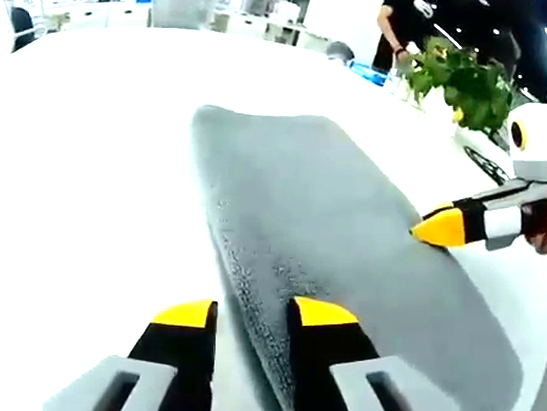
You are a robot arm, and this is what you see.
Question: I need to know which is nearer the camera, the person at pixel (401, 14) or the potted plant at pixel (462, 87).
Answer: the potted plant

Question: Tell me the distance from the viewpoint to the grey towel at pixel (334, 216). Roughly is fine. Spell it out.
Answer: eighteen centimetres

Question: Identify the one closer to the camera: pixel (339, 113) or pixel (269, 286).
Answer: pixel (269, 286)

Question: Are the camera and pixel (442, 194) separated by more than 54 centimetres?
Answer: no

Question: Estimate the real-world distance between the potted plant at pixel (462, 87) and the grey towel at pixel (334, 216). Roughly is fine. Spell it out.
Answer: sixty-eight centimetres

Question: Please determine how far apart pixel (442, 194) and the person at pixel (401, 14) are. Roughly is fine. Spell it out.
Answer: one hundred fifty-seven centimetres

